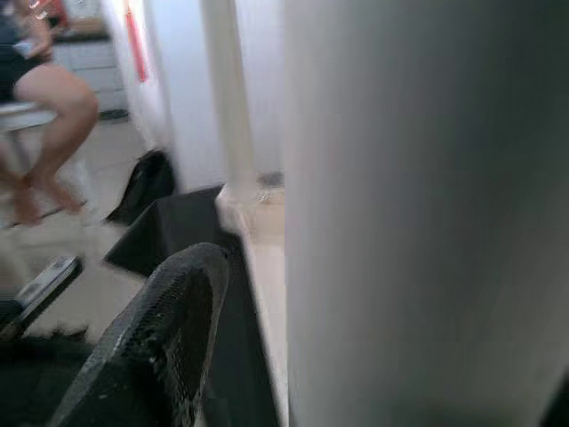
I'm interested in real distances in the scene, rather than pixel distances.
distance from pixel <189, 275> to pixel <478, 68> is roughly 0.068 m
From the lens, pixel <189, 275> is about 0.075 m away.
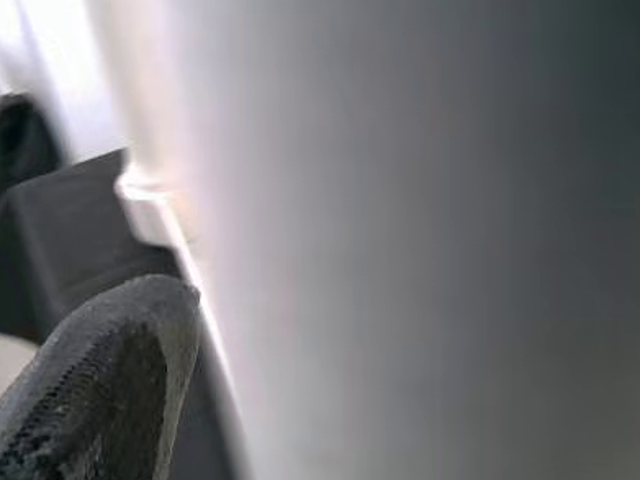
distance from pixel <182, 294> to pixel <89, 428> is roughly 0.030 m
From the lens, pixel <164, 335> is about 0.088 m away.
